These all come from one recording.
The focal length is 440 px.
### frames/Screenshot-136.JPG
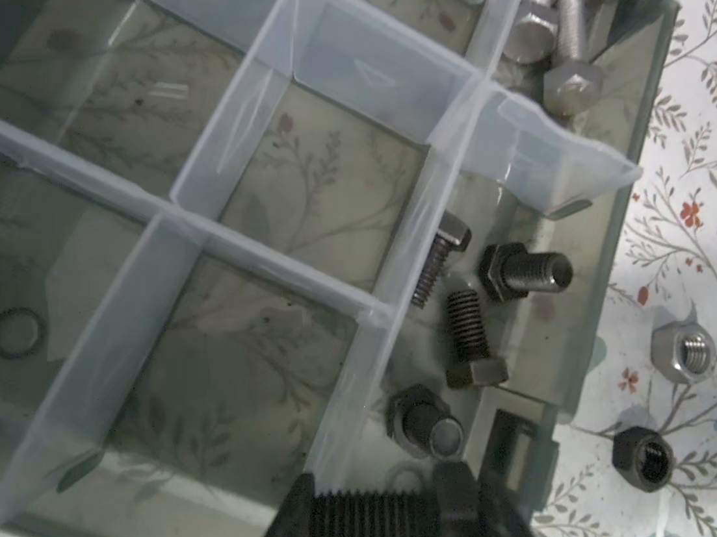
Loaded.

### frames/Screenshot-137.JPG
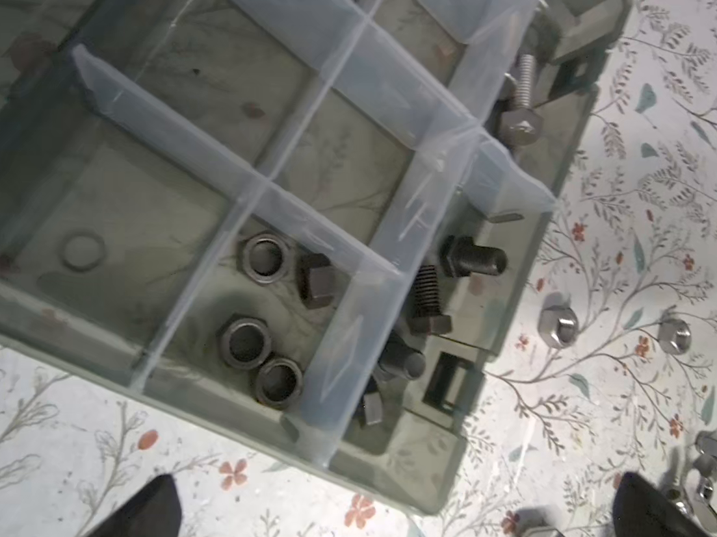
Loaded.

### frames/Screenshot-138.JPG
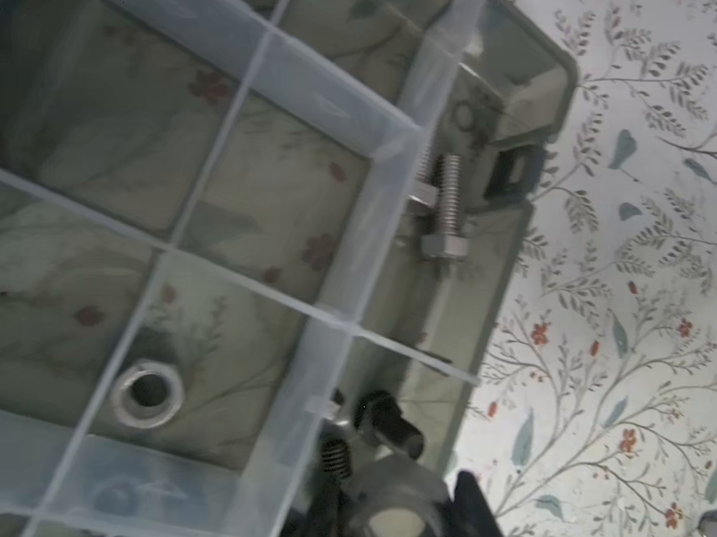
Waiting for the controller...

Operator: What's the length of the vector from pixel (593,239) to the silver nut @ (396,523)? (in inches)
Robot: It's about 9.5 in.
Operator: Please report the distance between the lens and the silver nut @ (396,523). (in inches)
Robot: Somewhere near 3.5 in.
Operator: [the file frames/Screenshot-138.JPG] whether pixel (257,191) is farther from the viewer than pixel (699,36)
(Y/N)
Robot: N
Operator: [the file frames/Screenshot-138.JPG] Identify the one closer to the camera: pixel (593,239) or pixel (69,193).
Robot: Pixel (69,193), it seems.
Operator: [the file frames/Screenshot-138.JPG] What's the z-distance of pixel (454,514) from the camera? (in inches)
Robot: Somewhere near 3.2 in.
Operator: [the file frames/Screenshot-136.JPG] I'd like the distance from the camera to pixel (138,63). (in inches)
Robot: Depth: 6.7 in.
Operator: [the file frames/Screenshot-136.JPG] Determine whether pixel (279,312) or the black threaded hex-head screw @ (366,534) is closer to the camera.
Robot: Looks like the black threaded hex-head screw @ (366,534).
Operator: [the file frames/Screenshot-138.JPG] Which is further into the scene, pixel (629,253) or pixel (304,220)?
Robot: That would be pixel (629,253).
